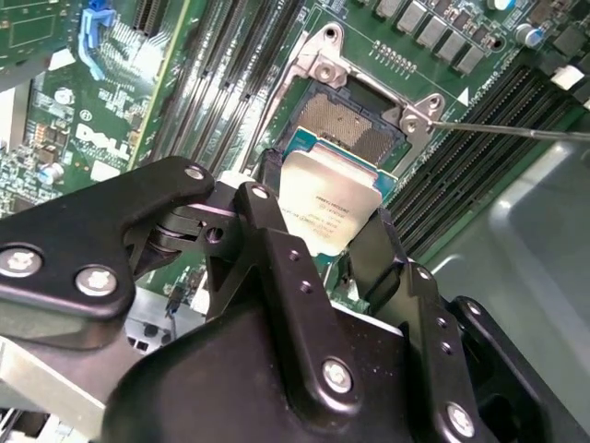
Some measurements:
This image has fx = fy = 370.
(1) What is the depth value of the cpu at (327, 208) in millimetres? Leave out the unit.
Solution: 151
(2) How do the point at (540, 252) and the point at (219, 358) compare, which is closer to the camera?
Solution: point at (219, 358)
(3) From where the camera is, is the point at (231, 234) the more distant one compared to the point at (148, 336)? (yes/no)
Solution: No
